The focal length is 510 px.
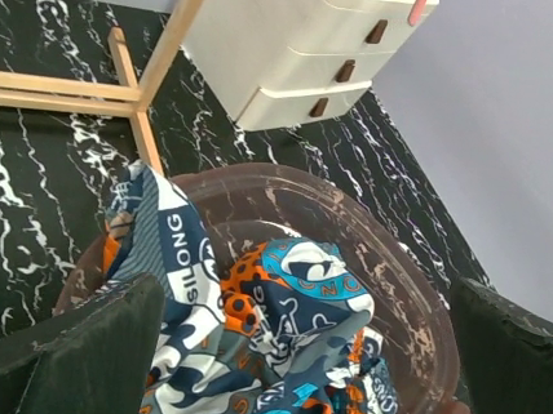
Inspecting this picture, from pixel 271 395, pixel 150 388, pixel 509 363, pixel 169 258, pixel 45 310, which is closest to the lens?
pixel 509 363

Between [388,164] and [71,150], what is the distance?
21.39 inches

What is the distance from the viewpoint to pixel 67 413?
0.092 m

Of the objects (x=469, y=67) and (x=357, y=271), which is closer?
(x=357, y=271)

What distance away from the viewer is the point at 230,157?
708 millimetres

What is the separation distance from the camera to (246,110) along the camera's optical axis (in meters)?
0.733

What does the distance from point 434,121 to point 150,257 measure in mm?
739

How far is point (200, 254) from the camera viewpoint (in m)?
0.441

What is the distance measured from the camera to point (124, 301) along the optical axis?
11.9cm

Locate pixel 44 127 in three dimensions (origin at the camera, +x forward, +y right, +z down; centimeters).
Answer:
(58.2, -25.8, -8.9)

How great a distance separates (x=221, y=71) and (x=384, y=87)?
0.455 metres

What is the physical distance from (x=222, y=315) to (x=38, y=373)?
1.173 ft

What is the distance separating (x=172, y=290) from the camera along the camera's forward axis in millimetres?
433

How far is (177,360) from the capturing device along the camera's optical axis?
1.302ft

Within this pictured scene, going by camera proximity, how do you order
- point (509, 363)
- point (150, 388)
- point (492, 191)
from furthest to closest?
point (492, 191) → point (150, 388) → point (509, 363)

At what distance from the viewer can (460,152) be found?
3.123ft

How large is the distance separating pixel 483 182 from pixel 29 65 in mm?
757

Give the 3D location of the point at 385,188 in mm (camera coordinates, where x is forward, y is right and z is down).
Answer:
(863, 190, -31)

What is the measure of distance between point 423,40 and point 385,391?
0.759 metres

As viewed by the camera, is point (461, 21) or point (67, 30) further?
point (461, 21)

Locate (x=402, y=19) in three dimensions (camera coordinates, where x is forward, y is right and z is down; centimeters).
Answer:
(71.9, 18.3, -27.1)

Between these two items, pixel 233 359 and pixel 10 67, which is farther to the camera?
pixel 10 67

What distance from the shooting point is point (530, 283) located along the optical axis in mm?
874
